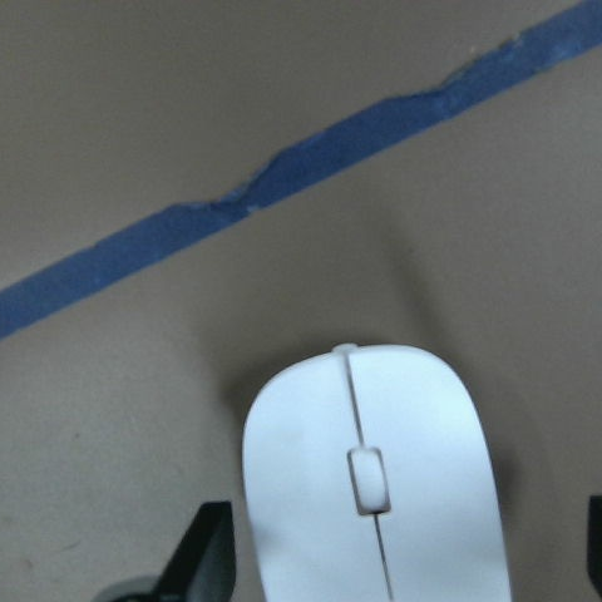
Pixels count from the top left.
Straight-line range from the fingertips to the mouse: 36mm.
